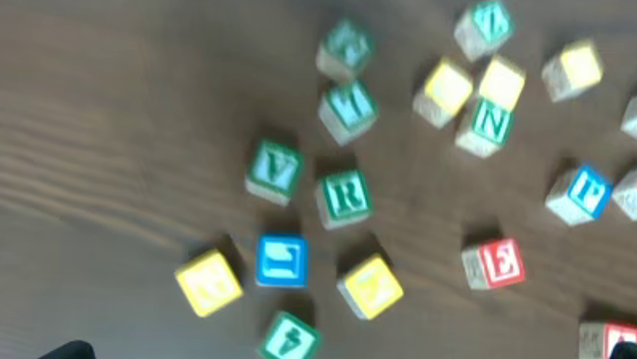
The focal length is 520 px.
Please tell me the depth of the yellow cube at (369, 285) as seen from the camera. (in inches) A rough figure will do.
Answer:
14 in
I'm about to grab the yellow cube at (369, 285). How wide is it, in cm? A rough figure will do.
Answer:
3 cm
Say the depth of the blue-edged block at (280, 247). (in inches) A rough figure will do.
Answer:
13 in
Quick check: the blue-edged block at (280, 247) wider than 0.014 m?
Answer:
yep
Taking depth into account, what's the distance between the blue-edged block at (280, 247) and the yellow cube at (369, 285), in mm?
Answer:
63 mm
